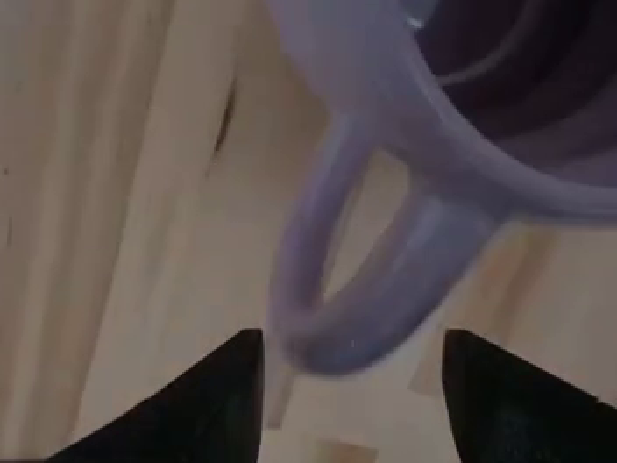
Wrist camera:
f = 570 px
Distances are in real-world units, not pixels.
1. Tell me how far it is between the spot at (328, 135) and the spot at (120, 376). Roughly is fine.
0.11 m.
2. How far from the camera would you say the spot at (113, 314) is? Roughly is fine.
0.19 m.
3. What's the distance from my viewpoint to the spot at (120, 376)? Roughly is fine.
0.19 m.
